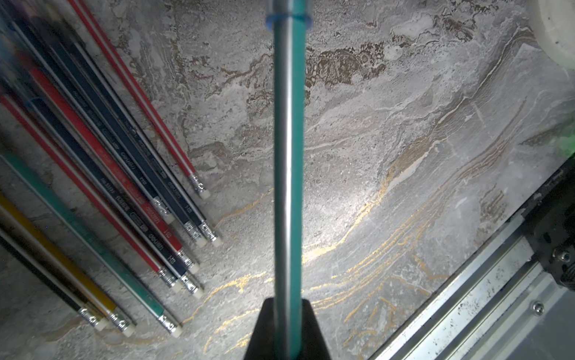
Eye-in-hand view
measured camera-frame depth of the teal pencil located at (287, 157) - 6 centimetres
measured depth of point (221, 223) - 18 centimetres
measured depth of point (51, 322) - 17 centimetres
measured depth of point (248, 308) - 19 centimetres
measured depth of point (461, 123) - 21 centimetres
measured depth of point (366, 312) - 20 centimetres
